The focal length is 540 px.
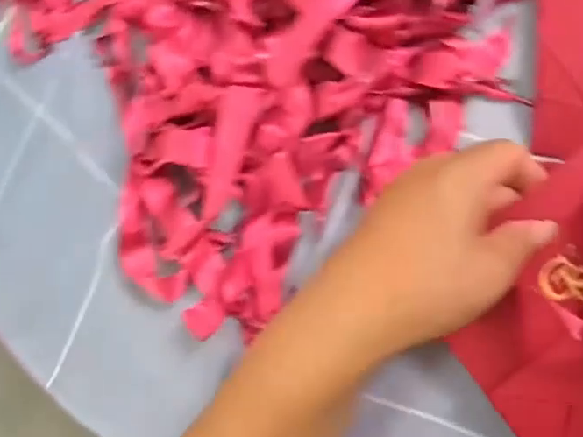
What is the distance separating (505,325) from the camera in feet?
0.828

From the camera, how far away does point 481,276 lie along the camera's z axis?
0.203 metres

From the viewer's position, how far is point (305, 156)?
12.05 inches

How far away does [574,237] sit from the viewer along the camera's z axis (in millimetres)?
252

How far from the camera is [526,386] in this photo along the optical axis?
9.59 inches

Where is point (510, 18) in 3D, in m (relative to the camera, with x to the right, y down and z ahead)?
(0.138, -0.142, 0.327)

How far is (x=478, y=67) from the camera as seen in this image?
320mm

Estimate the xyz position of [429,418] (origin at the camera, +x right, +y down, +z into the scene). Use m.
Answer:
(0.075, 0.110, 0.276)

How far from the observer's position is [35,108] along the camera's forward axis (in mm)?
444

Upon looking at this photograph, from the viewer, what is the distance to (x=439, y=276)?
20.2 cm

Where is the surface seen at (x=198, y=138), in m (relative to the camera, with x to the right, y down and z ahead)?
(-0.058, -0.051, 0.331)

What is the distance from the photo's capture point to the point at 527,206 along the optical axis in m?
0.252
